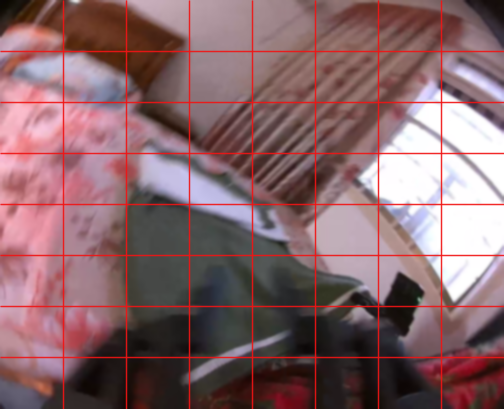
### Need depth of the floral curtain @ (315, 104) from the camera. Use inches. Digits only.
39.1

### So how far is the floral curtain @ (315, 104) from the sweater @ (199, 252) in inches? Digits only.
40.7

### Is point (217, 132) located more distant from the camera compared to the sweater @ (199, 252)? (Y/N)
Y

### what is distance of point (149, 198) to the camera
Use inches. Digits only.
12.0

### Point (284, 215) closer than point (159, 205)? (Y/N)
N

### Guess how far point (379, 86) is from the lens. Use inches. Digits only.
28.6

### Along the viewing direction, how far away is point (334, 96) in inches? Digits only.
34.6

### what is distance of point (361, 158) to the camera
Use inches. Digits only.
30.4

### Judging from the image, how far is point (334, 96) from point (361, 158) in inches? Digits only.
14.7

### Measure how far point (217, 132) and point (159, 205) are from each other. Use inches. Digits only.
58.5

